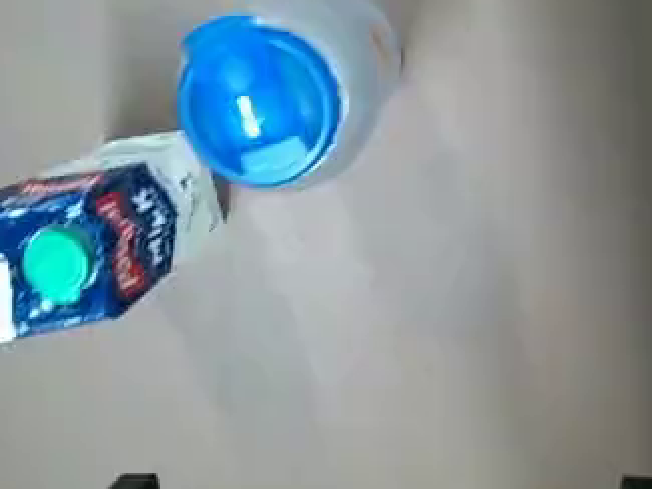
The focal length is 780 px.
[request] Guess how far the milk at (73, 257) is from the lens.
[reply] Around 394 millimeters.
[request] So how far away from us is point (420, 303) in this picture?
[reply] Around 585 millimeters.
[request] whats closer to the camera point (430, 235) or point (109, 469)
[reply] Point (430, 235).
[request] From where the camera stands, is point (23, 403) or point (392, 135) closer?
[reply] Point (392, 135).
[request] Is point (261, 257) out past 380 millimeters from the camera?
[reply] Yes.
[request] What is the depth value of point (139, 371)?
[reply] Around 634 millimeters.
